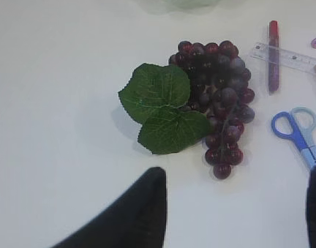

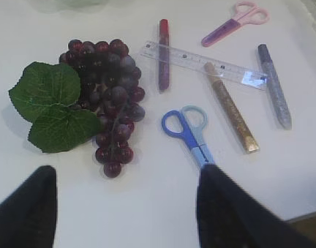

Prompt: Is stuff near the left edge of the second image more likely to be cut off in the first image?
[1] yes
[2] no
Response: 2

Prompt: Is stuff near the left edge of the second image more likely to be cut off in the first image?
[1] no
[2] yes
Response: 1

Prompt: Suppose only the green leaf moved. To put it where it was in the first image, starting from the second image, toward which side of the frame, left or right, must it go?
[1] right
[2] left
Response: 1

